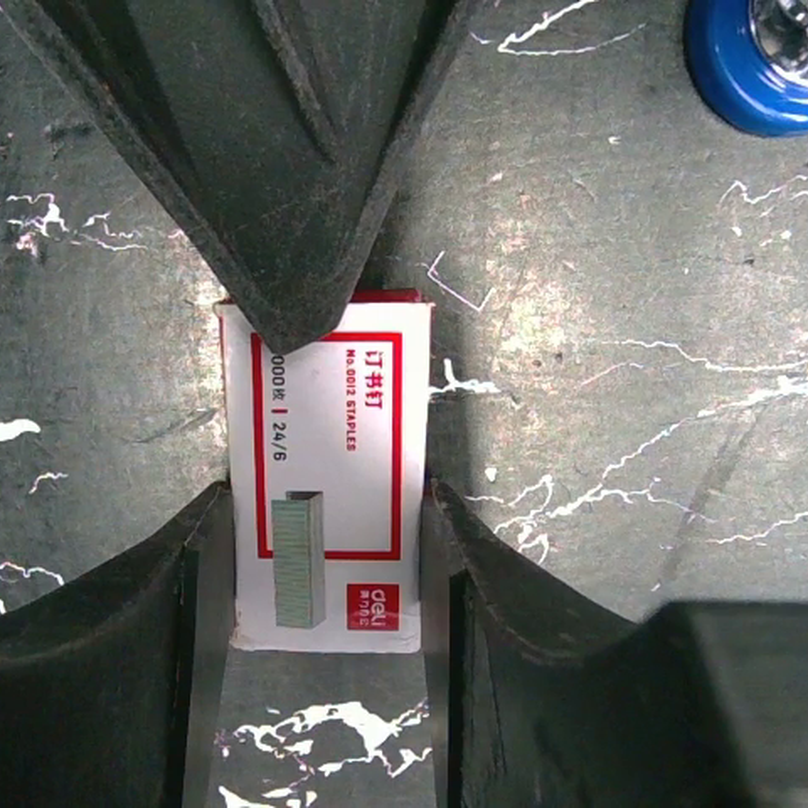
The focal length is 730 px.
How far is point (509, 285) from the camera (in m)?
0.141
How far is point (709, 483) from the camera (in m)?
0.150
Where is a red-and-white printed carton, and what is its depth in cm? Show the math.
Location: (327, 404)
Endpoints: (231, 472), (423, 472)
Size in pixels = 423 - 231 = 192 px
Physical size ≈ 3.5 cm
Depth = focal length × physical size / size in pixels = 730 × 3.5 / 192 = 13.3 cm
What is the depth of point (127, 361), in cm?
14.7
